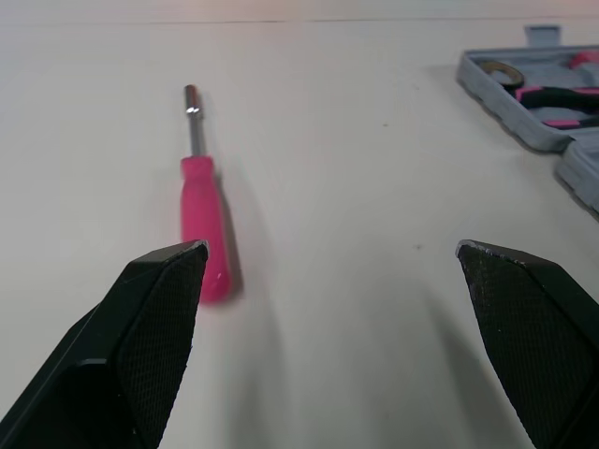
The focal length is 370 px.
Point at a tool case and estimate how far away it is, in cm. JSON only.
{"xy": [544, 65], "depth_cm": 32.7}
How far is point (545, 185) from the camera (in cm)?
23.3
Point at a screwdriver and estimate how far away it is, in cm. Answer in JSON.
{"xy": [200, 200], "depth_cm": 18.0}
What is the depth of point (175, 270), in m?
0.078
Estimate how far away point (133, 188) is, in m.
0.202
